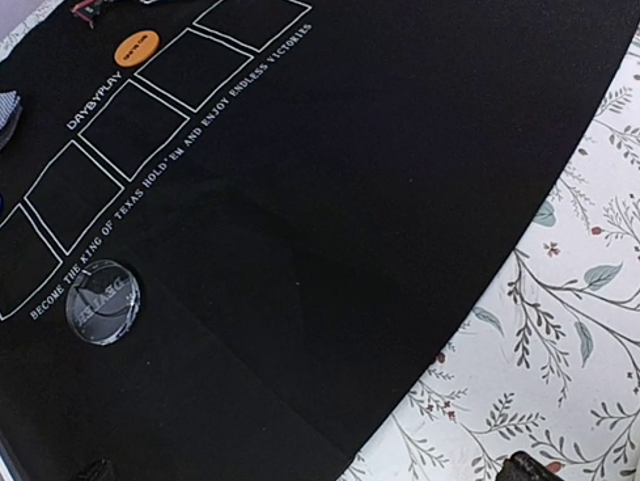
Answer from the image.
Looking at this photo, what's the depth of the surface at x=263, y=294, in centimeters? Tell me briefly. About 27.4 cm from the camera.
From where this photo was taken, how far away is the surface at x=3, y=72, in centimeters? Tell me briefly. It's about 43.3 cm away.
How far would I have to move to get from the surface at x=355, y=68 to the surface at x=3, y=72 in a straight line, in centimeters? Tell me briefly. They're about 44.1 cm apart.
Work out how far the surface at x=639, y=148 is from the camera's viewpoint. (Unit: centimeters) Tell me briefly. That's 27.4 cm.
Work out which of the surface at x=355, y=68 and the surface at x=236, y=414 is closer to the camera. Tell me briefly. Looks like the surface at x=236, y=414.
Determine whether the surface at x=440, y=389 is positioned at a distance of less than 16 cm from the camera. No.
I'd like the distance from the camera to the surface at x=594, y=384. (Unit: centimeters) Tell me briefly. Looks like 22.3 cm.
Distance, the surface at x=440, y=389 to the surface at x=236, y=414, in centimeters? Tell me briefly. Roughly 12.1 cm in a straight line.
